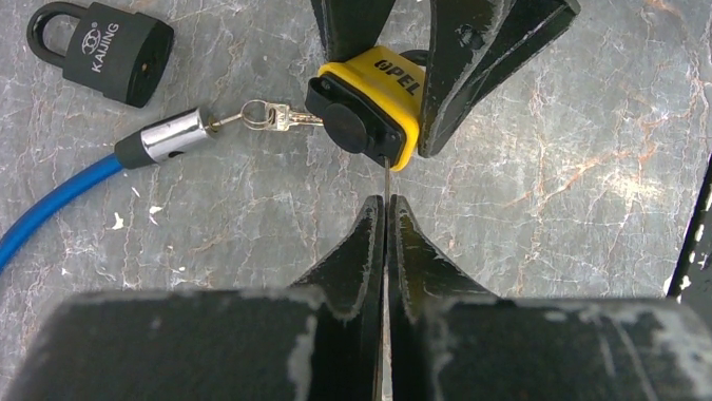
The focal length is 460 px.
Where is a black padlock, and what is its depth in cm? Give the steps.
Location: (114, 60)
Edge pixels: (30, 22), (163, 69)
Size in the image = √((163 − 30)² + (69 − 22)²) = 141 px
Physical size ≈ 9.1 cm
Depth = focal length × physical size / size in the image = 460 × 9.1 / 141 = 29.7 cm
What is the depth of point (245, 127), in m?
0.30
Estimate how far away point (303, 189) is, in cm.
29.6
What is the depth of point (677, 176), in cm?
29.7
